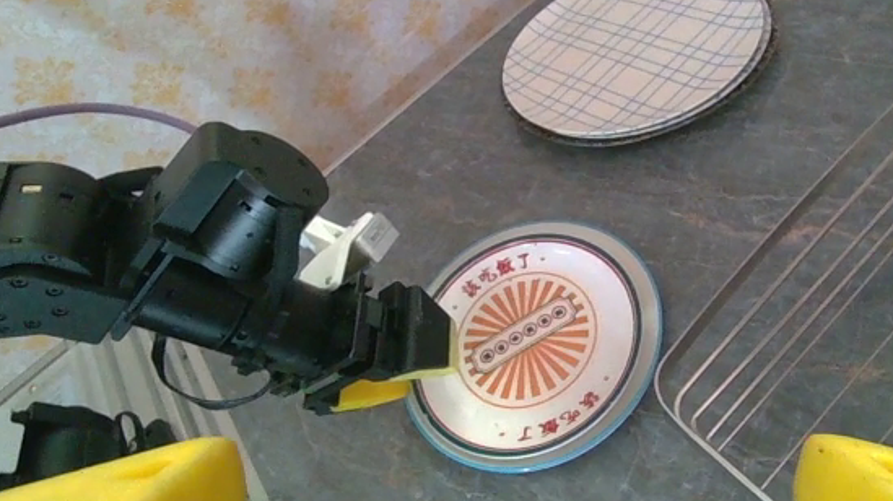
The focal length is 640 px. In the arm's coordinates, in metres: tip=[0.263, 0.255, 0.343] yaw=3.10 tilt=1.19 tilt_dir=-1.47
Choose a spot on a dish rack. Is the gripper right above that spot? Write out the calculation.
Dish rack: pixel (848, 329)
Spot straight below the gripper: below the picture
Gap right in the picture ≈ 0.112 m
Gap up in the picture ≈ 0.183 m
Picture right, in the arm's axes = (cos(yaw), sin(yaw)) = (cos(3.10), sin(3.10)) = (-0.999, 0.042)
Picture up, in the arm's axes = (-sin(yaw), cos(yaw)) = (-0.042, -0.999)
Move = gap right · picture right + gap up · picture up = 0.112 · (-0.999, 0.042) + 0.183 · (-0.042, -0.999) = (-0.120, -0.178) m
Target = tip + move = (0.263, 0.255) + (-0.120, -0.178) = (0.143, 0.077) m
Length of the move = √((-0.120)² + (-0.178)²) = 0.215 m
Lined up (within 0.02 m)? 0.215 ≥ 0.02, so no
